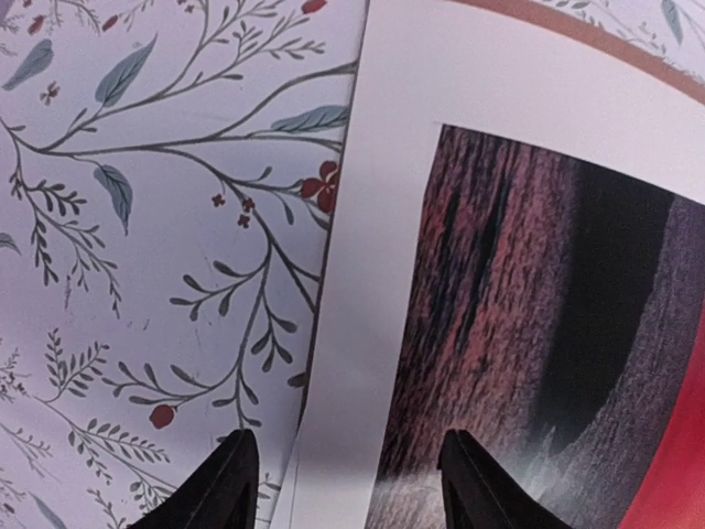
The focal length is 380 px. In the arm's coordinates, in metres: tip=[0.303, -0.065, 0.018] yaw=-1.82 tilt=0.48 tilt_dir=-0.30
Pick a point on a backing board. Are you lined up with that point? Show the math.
Backing board: at (573, 28)
Going straight down, the gripper lands at: (349, 427)
Offset right in the picture ≈ 0.090 m
Offset up in the picture ≈ 0.146 m
Picture right, in the arm's axes = (cos(yaw), sin(yaw)) = (cos(-1.82), sin(-1.82)) = (-0.247, -0.969)
Picture up, in the arm's axes = (-sin(yaw), cos(yaw)) = (0.969, -0.247)
Move = offset right × picture right + offset up × picture up = 0.090 × (-0.247, -0.969) + 0.146 × (0.969, -0.247) = (0.119, -0.123) m
Target = tip + move = (0.303, -0.065) + (0.119, -0.123) = (0.422, -0.188) m
Length of the move = √(0.119² + (-0.123)²) = 0.171 m
Lined up (within 0.02 m)? 0.171 ≥ 0.02, so no
